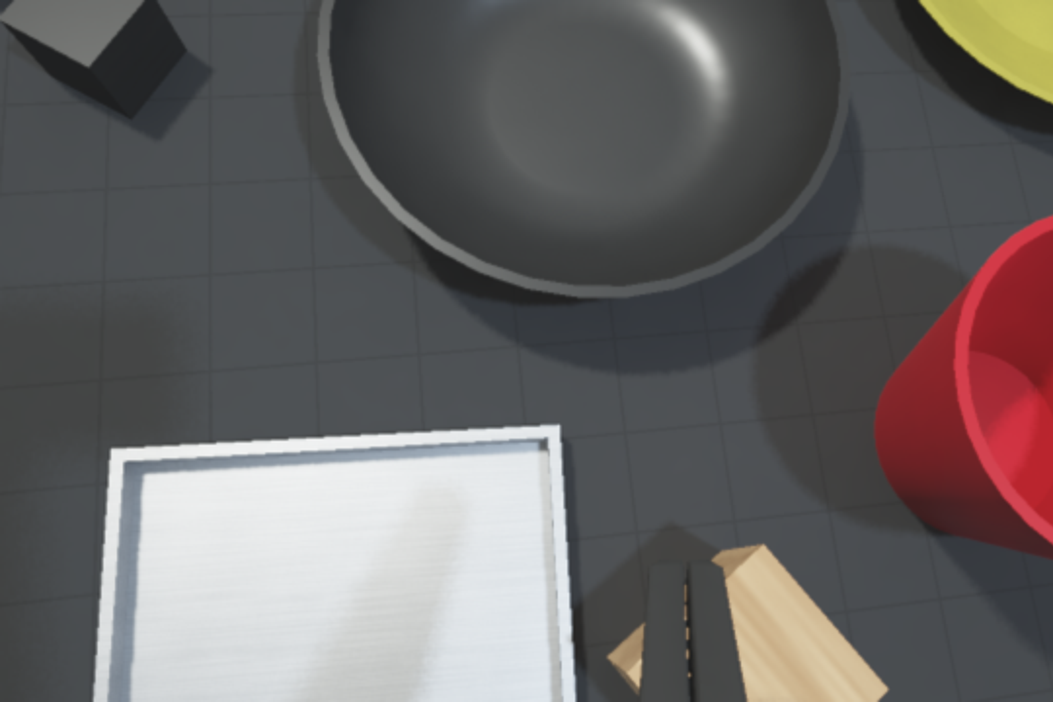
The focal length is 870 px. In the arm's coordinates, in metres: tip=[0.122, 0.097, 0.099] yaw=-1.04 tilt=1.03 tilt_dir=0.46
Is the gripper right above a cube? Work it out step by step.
Cube: pixel (777, 638)
Going straight down, the gripper lands at: (605, 577)
Gap right in the image ≈ 0.036 m
Gap up in the image ≈ -0.014 m
Image right, in the arm's axes = (cos(yaw), sin(yaw)) = (cos(-1.04), sin(-1.04)) = (0.506, -0.862)
Image up, in the arm's axes = (-sin(yaw), cos(yaw)) = (0.862, 0.506)
Move = gap right × image right + gap up × image up = 0.036 × (0.506, -0.862) + (-0.014) × (0.862, 0.506) = (0.006, -0.038) m
Goal = tip + move = (0.122, 0.097) + (0.006, -0.038) = (0.128, 0.059) m
Distance to move = √(0.006² + (-0.038)²) = 0.038 m
Lined up (within 0.02 m)? 0.038 ≥ 0.02, so no
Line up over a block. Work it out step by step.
Block: pixel (100, 45)
Going straight down, the gripper lands at: (605, 577)
Gap right in the image ≈ -0.144 m
Gap up in the image ≈ 0.138 m
Image right, in the arm's axes = (cos(yaw), sin(yaw)) = (cos(-1.04), sin(-1.04)) = (0.506, -0.862)
Image up, in the arm's axes = (-sin(yaw), cos(yaw)) = (0.862, 0.506)
Move = gap right × image right + gap up × image up = -0.144 × (0.506, -0.862) + 0.138 × (0.862, 0.506) = (0.046, 0.194) m
Goal = tip + move = (0.122, 0.097) + (0.046, 0.194) = (0.168, 0.291) m
Distance to move = √(0.046² + 0.194²) = 0.199 m
Already lined up (within 0.02 m)? 0.199 ≥ 0.02, so no
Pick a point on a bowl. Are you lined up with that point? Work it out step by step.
Bowl: pixel (589, 129)
Going straight down, the gripper lands at: (605, 577)
Gap right in the image ≈ -0.009 m
Gap up in the image ≈ 0.137 m
Image right, in the arm's axes = (cos(yaw), sin(yaw)) = (cos(-1.04), sin(-1.04)) = (0.506, -0.862)
Image up, in the arm's axes = (-sin(yaw), cos(yaw)) = (0.862, 0.506)
Move = gap right × image right + gap up × image up = -0.009 × (0.506, -0.862) + 0.137 × (0.862, 0.506) = (0.114, 0.077) m
Goal = tip + move = (0.122, 0.097) + (0.114, 0.077) = (0.236, 0.174) m
Distance to move = √(0.114² + 0.077²) = 0.138 m
Lined up (within 0.02 m)? 0.138 ≥ 0.02, so no
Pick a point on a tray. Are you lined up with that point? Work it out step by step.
Tray: pixel (338, 570)
Going straight down, the gripper lands at: (605, 577)
Gap right in the image ≈ -0.073 m
Gap up in the image ≈ 0.001 m
Image right, in the arm's axes = (cos(yaw), sin(yaw)) = (cos(-1.04), sin(-1.04)) = (0.506, -0.862)
Image up, in the arm's axes = (-sin(yaw), cos(yaw)) = (0.862, 0.506)
Move = gap right × image right + gap up × image up = -0.073 × (0.506, -0.862) + 0.001 × (0.862, 0.506) = (-0.036, 0.063) m
Goal = tip + move = (0.122, 0.097) + (-0.036, 0.063) = (0.086, 0.160) m
Distance to move = √((-0.036)² + 0.063²) = 0.073 m
Lined up (within 0.02 m)? 0.073 ≥ 0.02, so no
